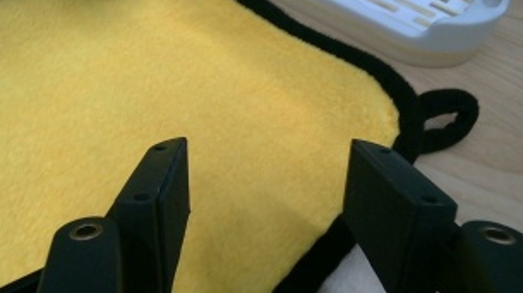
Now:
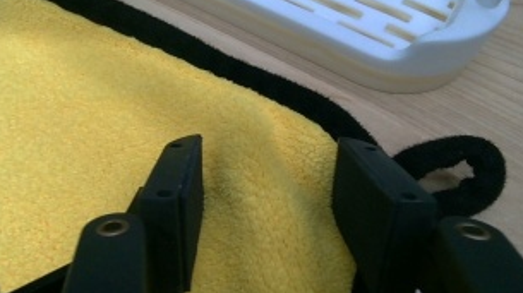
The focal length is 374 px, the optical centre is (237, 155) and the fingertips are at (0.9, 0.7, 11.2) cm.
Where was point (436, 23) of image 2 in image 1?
[451, 17]
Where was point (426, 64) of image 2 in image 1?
[440, 41]
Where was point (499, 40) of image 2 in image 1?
[505, 41]
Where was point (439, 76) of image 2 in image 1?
[451, 54]
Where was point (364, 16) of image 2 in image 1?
[399, 10]
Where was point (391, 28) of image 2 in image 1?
[419, 20]
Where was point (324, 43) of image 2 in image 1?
[368, 25]
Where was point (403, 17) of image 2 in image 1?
[428, 14]
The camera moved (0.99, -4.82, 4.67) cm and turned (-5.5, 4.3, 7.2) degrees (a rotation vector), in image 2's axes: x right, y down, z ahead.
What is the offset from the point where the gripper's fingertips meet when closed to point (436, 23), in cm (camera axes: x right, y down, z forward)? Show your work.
In image 1: (451, 17)
Lens distortion: small
Without the rotation = (451, 17) rotated by (5.5, -4.3, -7.2) degrees = (403, -44)
Shift in y = -44 - 23 = -67 px
Pixels from centre = -44 - 155 = -199 px
Depth = (focal length * move down - pixels from centre * move ahead) / shift = (374 * (-4.82) - (-199) * 4.67) / (-67) = (-1802.68 - (-929.33)) / (-67) = -873.35 / (-67) = 13.0 cm
Right of the camera = (x - centre x) * depth / focal length = (436 - 237) * 13.0 / 374 = 6.9 cm
Down from the camera = (y - centre y) * depth / focal length = (23 - 155) * 13.0 / 374 = -4.6 cm
Offset = (right, down, depth) - fingertips = (6.9, -4.6, 13.0) - (0.9, 0.7, 11.2) = (6.0, -5.3, 1.8) cm
Between the fingers? no
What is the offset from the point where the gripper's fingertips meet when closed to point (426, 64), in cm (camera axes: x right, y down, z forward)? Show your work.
In image 1: (440, 41)
Lens distortion: small
Without the rotation = (440, 41) rotated by (5.5, -4.3, -7.2) degrees = (394, -18)
Shift in y = -18 - 64 = -82 px
Pixels from centre = -18 - 155 = -173 px
Depth = (focal length * move down - pixels from centre * move ahead) / shift = (374 * (-4.82) - (-173) * 4.67) / (-82) = (-1802.68 - (-807.91)) / (-82) = -994.77 / (-82) = 12.1 cm
Right of the camera = (x - centre x) * depth / focal length = (426 - 237) * 12.1 / 374 = 6.1 cm
Down from the camera = (y - centre y) * depth / focal length = (64 - 155) * 12.1 / 374 = -2.9 cm
Offset = (right, down, depth) - fingertips = (6.1, -2.9, 12.1) - (0.9, 0.7, 11.2) = (5.2, -3.6, 0.9) cm
Between the fingers? no
